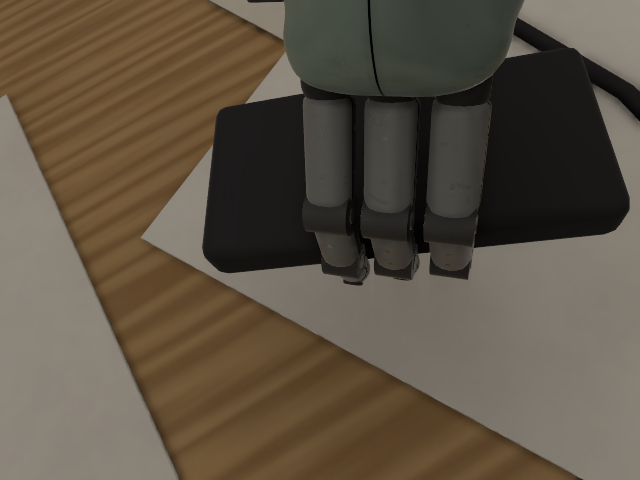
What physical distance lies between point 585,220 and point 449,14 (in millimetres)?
127

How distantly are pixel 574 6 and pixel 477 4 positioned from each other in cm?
46.5

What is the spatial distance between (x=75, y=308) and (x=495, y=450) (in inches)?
14.92

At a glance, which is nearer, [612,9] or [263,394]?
[263,394]

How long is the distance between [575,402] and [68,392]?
399 millimetres

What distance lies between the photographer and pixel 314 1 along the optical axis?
141 mm

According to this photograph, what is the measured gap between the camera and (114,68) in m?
0.633

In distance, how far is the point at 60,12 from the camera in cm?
72.4

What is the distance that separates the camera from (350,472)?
0.352 meters

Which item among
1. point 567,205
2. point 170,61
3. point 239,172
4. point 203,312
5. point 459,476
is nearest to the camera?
point 567,205

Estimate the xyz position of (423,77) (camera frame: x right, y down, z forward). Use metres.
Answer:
(0.030, -0.047, 0.143)

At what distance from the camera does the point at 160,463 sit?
38.0cm

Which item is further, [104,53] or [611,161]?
[104,53]

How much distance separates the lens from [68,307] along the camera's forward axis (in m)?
0.468

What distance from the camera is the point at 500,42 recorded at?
0.141 m

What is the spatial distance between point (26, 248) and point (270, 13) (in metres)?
0.386

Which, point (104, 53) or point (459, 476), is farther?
point (104, 53)

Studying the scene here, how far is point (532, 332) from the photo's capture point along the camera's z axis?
1.202 feet

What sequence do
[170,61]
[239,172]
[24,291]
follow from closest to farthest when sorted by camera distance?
[239,172] → [24,291] → [170,61]

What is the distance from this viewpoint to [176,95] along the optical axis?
58.2 centimetres

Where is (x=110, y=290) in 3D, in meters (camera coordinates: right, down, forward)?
(-0.198, 0.048, 0.472)

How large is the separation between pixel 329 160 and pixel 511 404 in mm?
257

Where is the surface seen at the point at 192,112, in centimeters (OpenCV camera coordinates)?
(-14.4, -14.4, 56.3)
